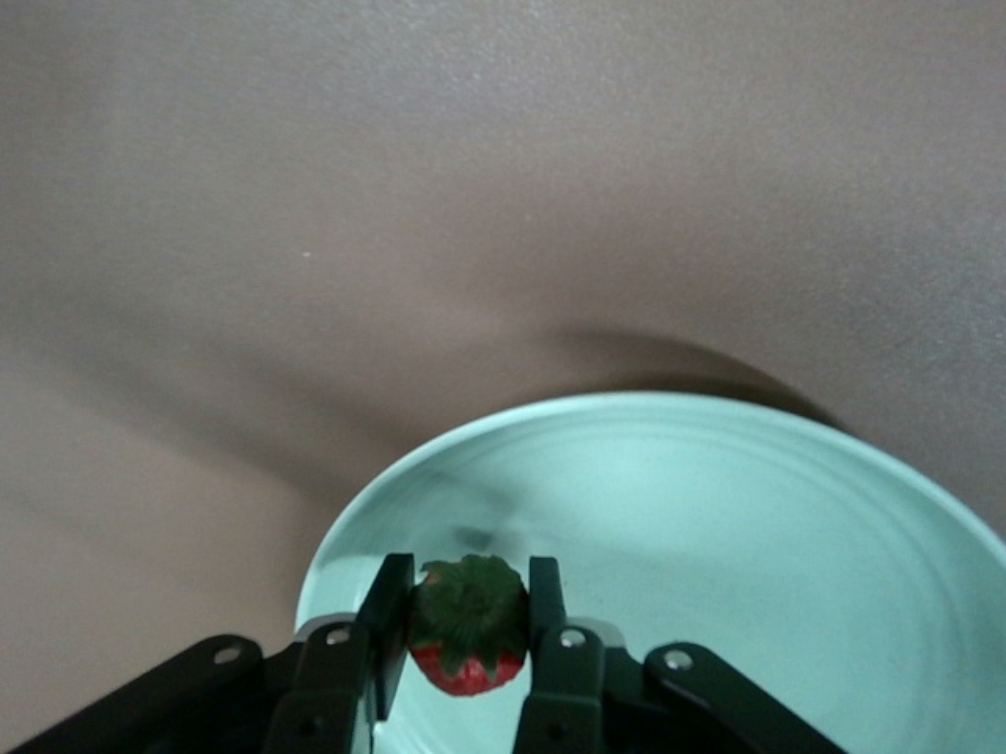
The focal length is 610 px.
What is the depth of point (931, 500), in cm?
13.5
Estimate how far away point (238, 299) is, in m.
0.17
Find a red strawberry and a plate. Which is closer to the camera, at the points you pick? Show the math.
Red strawberry: pixel (469, 605), depth ≈ 13.5 cm
Plate: pixel (742, 530), depth ≈ 16.1 cm
Depths: 13.5 < 16.1
Closer: red strawberry
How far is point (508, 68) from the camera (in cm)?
13.7
